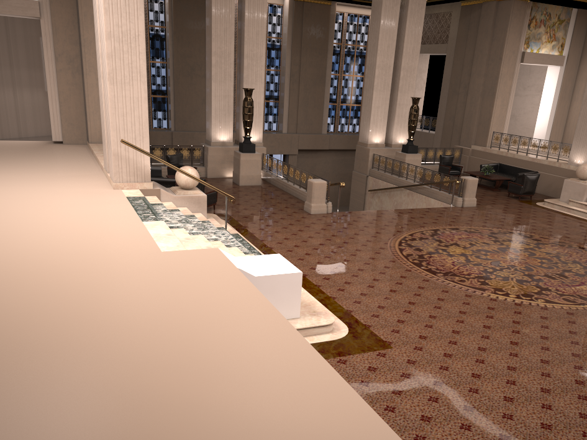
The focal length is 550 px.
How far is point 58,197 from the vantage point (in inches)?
390

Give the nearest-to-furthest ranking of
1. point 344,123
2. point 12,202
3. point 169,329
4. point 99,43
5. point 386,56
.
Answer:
1. point 169,329
2. point 12,202
3. point 99,43
4. point 386,56
5. point 344,123

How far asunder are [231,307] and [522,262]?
757cm

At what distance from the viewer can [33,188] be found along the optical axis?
34.1 ft

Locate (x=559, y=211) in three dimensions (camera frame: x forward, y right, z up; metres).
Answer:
(16.00, 7.76, 0.23)

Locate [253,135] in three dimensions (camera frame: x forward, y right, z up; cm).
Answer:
(1842, -132, 273)

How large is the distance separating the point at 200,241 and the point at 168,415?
5.11 meters

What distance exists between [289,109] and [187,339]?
21.9m

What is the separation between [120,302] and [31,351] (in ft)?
3.88

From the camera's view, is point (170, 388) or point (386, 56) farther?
point (386, 56)

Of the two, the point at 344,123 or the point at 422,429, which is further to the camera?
the point at 344,123

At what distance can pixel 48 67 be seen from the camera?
15.7 m

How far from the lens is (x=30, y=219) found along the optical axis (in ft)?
27.5

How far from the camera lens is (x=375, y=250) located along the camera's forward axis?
11.2 meters

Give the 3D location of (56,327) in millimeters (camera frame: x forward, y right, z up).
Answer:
(4929, -2157, -980)

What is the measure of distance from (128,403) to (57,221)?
5.24m

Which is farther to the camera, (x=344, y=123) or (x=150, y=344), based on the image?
(x=344, y=123)

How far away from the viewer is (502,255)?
37.4ft

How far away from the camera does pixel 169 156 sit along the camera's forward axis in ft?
53.7

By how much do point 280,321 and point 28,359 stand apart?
7.36ft

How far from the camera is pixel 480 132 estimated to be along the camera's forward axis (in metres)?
21.8

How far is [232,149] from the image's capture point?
17961 millimetres

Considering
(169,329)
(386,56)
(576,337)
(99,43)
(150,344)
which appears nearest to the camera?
(150,344)
